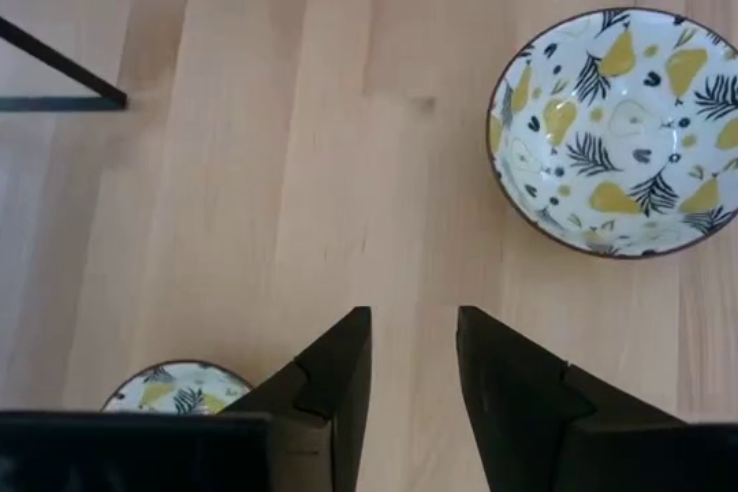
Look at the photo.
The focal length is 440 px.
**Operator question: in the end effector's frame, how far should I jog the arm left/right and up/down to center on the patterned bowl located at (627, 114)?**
Right 13.8cm, up 4.3cm.

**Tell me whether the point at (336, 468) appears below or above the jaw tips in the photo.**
Below.

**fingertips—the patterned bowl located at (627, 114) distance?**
21.5cm.

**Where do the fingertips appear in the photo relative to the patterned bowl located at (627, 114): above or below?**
Below.

